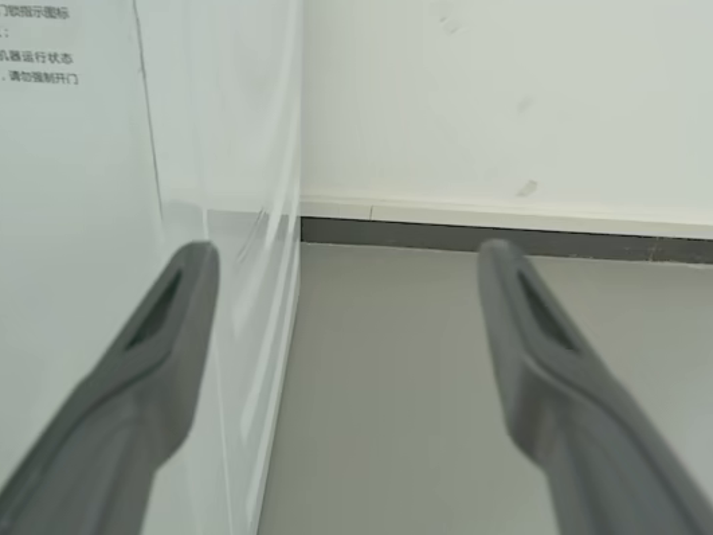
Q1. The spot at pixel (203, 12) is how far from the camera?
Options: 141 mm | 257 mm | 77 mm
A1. 257 mm

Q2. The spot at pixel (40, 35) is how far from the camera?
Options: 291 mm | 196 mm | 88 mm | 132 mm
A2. 196 mm

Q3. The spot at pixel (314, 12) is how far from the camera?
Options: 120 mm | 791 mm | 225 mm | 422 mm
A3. 791 mm

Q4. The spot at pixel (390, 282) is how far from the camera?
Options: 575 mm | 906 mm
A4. 906 mm

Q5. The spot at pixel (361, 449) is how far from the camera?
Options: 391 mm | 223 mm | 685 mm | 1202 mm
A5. 685 mm

